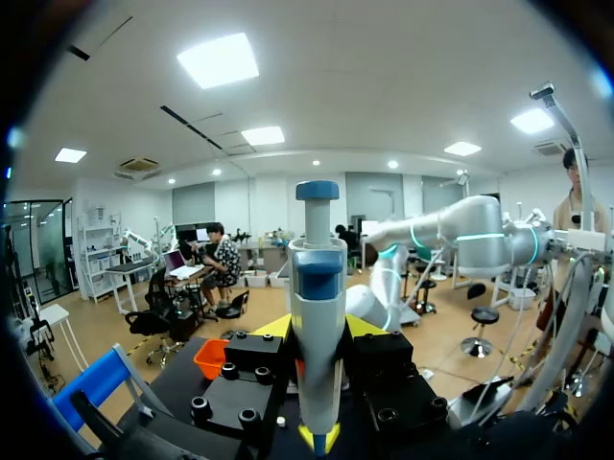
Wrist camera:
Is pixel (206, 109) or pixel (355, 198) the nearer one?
Looking at pixel (206, 109) and pixel (355, 198), the camera sits closer to pixel (206, 109).
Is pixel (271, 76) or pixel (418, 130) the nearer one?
Looking at pixel (271, 76) and pixel (418, 130), the camera sits closer to pixel (271, 76).
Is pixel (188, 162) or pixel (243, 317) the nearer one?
Looking at pixel (188, 162) and pixel (243, 317), the camera sits closer to pixel (243, 317).
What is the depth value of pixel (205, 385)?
Pixel (205, 385) has a depth from the camera of 1.5 ft.
